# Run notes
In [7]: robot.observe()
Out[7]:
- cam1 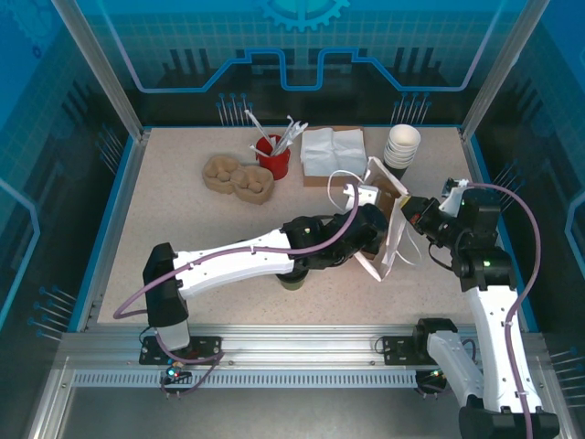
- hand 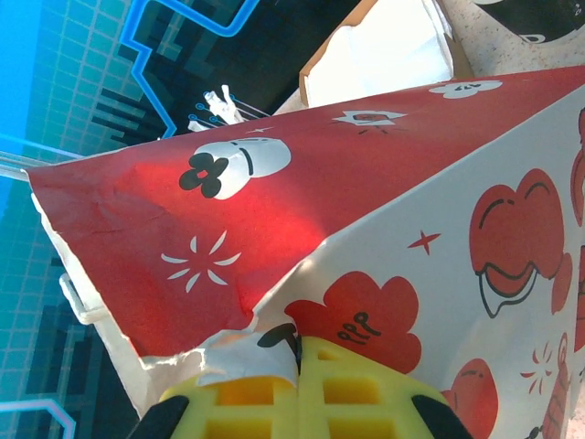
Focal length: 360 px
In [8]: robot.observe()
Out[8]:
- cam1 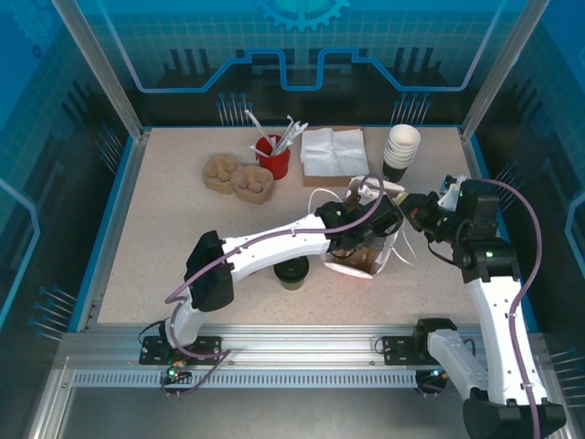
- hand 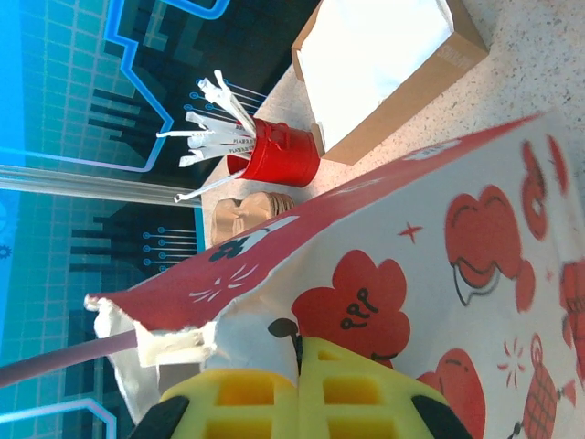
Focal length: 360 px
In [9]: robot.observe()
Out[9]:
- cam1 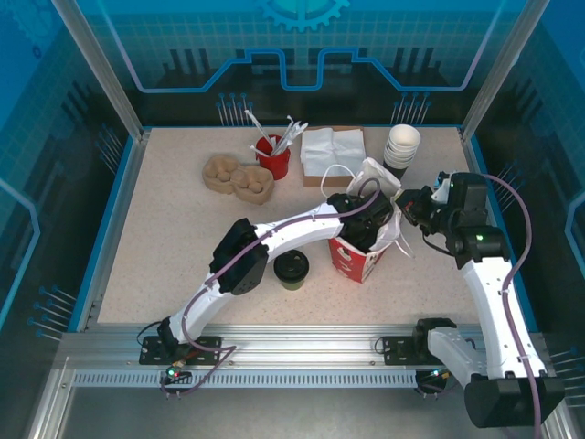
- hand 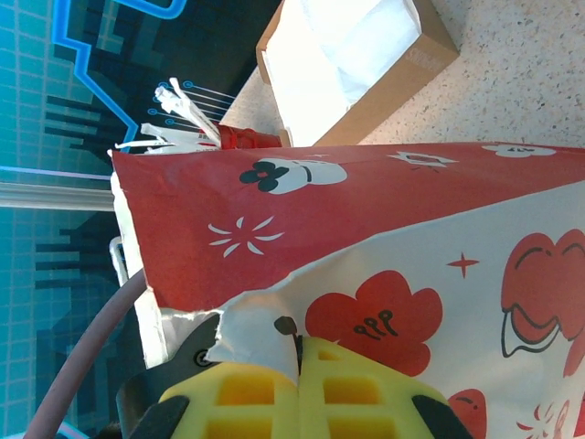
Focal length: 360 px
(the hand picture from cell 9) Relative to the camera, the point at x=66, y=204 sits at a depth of 0.859 m.
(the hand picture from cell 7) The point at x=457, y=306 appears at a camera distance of 0.113 m.
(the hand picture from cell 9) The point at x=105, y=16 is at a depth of 0.507 m.
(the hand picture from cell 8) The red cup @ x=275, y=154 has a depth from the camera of 0.510 m.
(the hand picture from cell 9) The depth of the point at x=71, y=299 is 0.796 m.
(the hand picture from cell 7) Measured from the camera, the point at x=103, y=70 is 0.630 m away.
